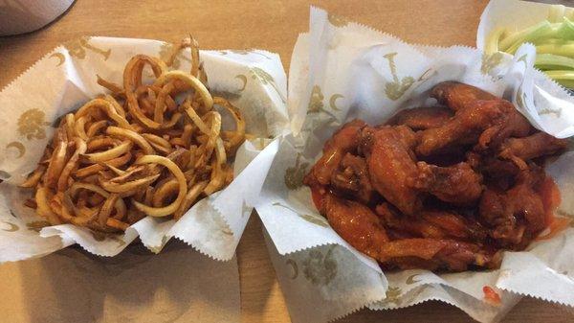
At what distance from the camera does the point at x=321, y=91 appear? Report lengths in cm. 62.3
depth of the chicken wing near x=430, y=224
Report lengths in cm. 57.4
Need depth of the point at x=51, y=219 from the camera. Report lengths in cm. 57.7
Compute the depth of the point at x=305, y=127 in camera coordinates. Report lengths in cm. 62.5
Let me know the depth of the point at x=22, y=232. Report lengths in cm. 57.5
